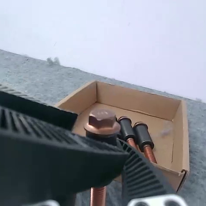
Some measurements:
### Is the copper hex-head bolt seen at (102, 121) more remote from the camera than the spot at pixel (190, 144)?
No

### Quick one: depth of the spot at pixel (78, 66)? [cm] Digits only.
52.0

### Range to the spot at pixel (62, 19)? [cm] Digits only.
48.8

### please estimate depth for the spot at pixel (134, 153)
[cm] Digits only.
10.3

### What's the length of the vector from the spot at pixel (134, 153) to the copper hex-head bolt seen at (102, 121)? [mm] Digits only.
25

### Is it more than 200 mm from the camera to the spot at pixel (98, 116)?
No

